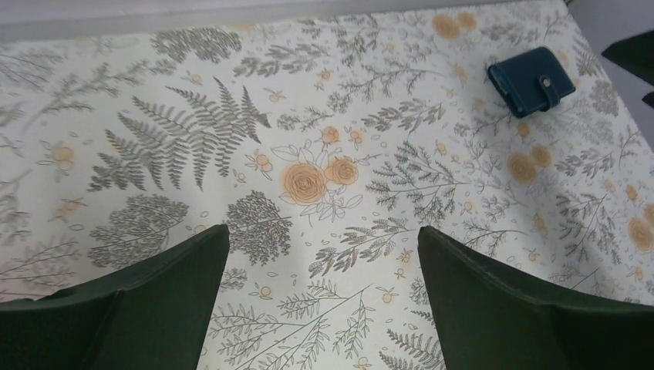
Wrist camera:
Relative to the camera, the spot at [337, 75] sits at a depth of 35.3 centimeters.
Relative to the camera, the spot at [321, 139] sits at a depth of 32.5 centimeters.
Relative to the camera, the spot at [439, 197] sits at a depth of 34.3 centimeters.
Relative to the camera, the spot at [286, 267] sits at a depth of 27.9 centimeters.
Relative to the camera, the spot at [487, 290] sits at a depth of 8.5 centimeters.
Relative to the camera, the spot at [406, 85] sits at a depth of 37.5 centimeters.
